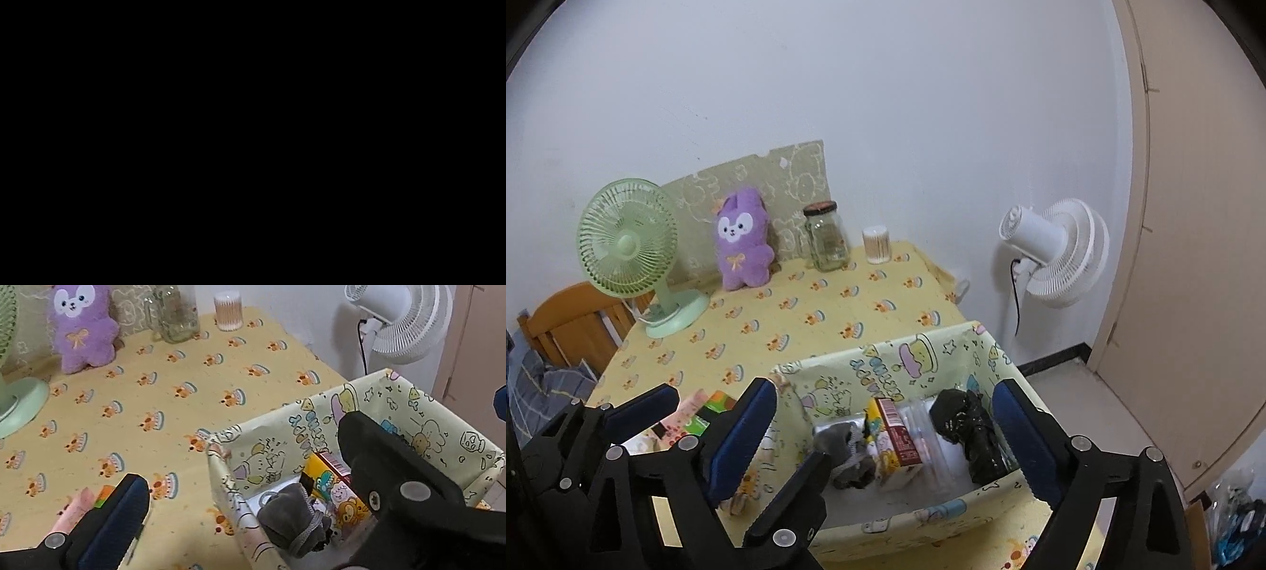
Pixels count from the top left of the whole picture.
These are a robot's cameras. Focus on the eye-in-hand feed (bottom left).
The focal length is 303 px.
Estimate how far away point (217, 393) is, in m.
0.434
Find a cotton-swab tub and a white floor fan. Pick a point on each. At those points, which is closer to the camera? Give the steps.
Cotton-swab tub: pixel (229, 311), depth ≈ 59.1 cm
White floor fan: pixel (404, 313), depth ≈ 69.6 cm
Comparison: 59.1 < 69.6
Answer: cotton-swab tub
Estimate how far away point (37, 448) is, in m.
0.341
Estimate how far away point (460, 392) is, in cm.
115.4
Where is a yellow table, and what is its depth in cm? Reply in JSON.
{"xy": [169, 402], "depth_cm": 42.3}
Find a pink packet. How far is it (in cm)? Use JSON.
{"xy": [75, 510], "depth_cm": 23.2}
